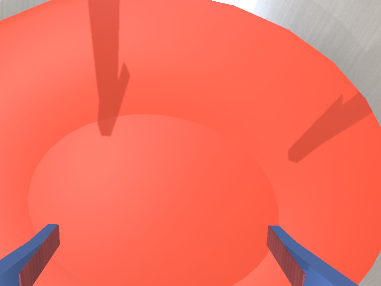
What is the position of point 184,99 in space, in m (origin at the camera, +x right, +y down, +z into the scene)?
(-0.003, -0.020, 0.158)

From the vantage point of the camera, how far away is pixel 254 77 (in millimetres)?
146

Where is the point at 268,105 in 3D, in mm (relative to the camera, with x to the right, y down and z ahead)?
(36, -17, 155)

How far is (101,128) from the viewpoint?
0.170 metres

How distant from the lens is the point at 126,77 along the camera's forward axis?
15.0cm

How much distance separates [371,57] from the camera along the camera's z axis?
0.510 ft

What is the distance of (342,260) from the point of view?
0.201 m

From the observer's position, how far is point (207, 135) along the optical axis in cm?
17.1

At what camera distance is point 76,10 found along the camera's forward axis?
129 mm

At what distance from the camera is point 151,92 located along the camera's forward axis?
0.511ft

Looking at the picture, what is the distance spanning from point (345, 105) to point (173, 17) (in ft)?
0.273

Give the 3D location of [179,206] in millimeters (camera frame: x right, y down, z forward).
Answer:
(-7, 38, 195)

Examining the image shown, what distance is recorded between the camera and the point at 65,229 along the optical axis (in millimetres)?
206
